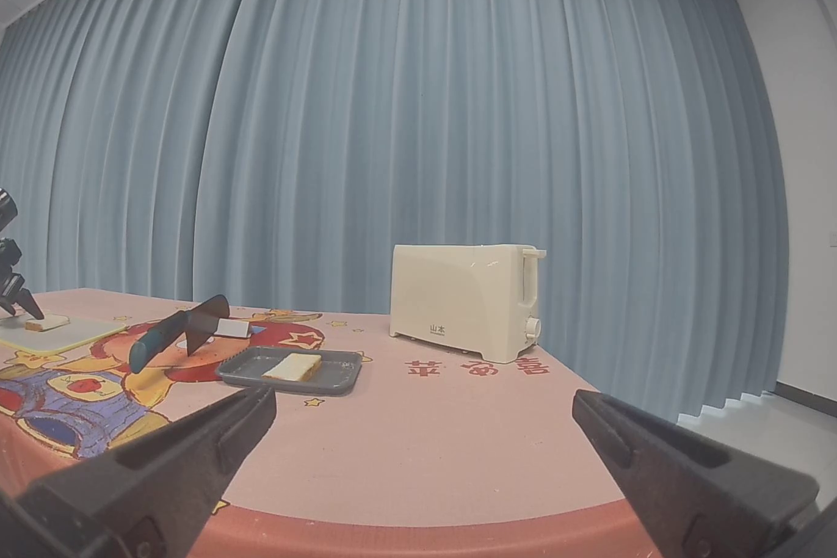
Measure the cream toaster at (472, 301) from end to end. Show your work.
Actual span ≈ 23.9 cm
Endpoints: (390, 296), (538, 305)
Span in the image = √((538 - 390)² + (305 - 296)²) = 148 px
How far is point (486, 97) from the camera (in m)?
1.26
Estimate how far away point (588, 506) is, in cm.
14.4
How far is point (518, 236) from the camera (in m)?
1.24
